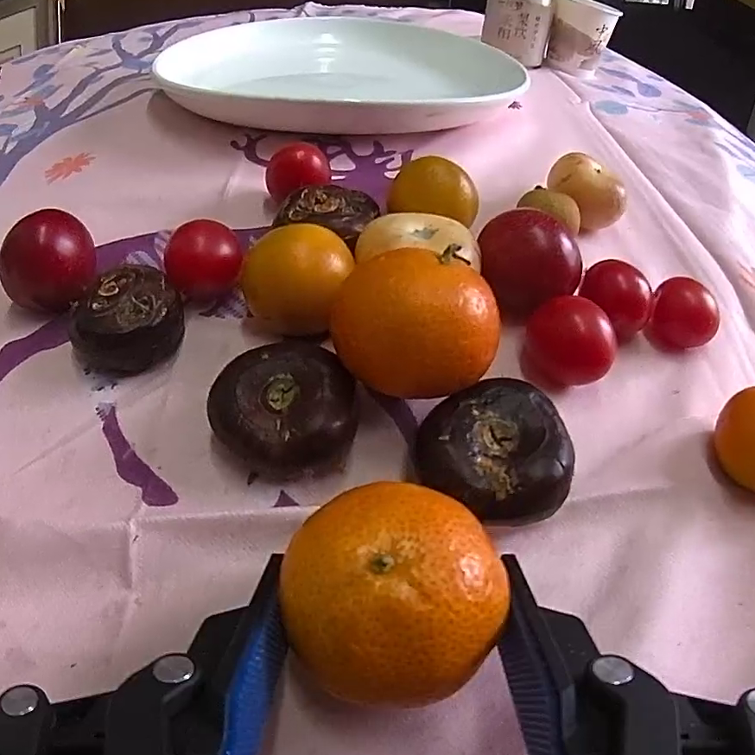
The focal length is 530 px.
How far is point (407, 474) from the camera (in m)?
0.148
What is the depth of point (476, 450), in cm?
12.9
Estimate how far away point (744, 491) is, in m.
0.153
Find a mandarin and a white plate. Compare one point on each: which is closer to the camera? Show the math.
Mandarin: at (394, 593), depth ≈ 8.7 cm
White plate: at (244, 95), depth ≈ 21.4 cm
Compare the depths: 8.7 < 21.4
Closer: mandarin
